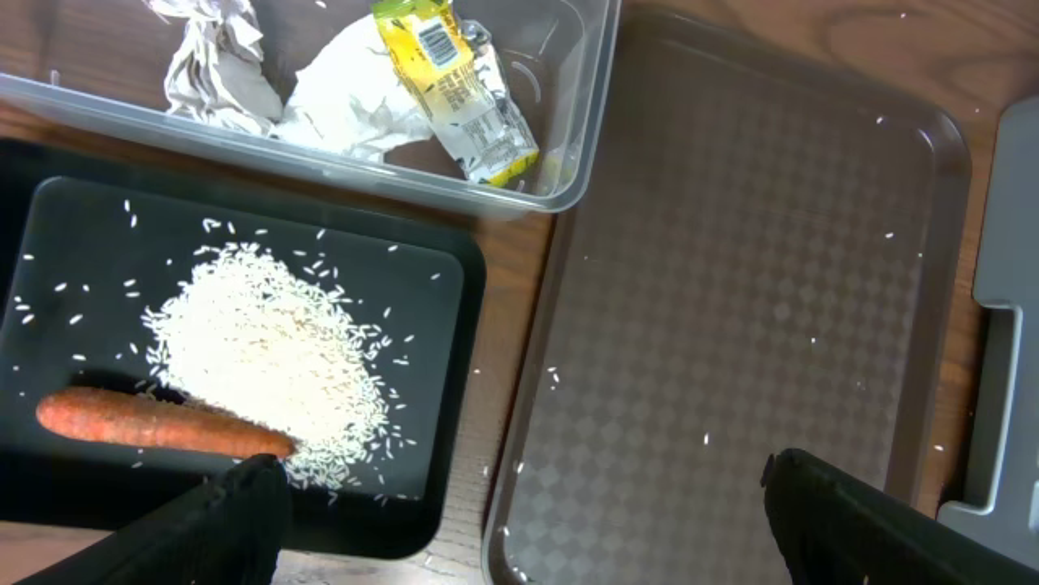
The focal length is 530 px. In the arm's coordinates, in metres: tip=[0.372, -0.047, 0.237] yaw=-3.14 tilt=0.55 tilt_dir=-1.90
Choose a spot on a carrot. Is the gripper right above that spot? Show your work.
Carrot: pixel (94, 415)
Spot straight below the gripper: (447, 367)
Error right in the image ≈ -0.189 m
Error up in the image ≈ -0.025 m
Image right, in the arm's axes = (cos(yaw), sin(yaw)) = (cos(-3.14), sin(-3.14)) = (-1.000, -0.002)
Image up, in the arm's axes = (-sin(yaw), cos(yaw)) = (0.002, -1.000)
Move = error right · image right + error up · image up = -0.189 · (-1.000, -0.002) + (-0.025) · (0.002, -1.000) = (0.189, 0.025) m
New position = tip + move = (0.372, -0.047) + (0.189, 0.025) = (0.561, -0.022) m
Length of the move = √(0.189² + 0.025²) = 0.191 m
Lined up (within 0.02 m)? 0.191 ≥ 0.02, so no
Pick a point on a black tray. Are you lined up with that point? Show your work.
Black tray: pixel (73, 486)
Spot straight below the gripper: (447, 367)
Error right in the image ≈ -0.208 m
Error up in the image ≈ -0.068 m
Image right, in the arm's axes = (cos(yaw), sin(yaw)) = (cos(-3.14), sin(-3.14)) = (-1.000, -0.002)
Image up, in the arm's axes = (-sin(yaw), cos(yaw)) = (0.002, -1.000)
Move = error right · image right + error up · image up = -0.208 · (-1.000, -0.002) + (-0.068) · (0.002, -1.000) = (0.208, 0.068) m
New position = tip + move = (0.372, -0.047) + (0.208, 0.068) = (0.580, 0.021) m
Length of the move = √(0.208² + 0.068²) = 0.219 m
Lined up (within 0.02 m)? 0.219 ≥ 0.02, so no
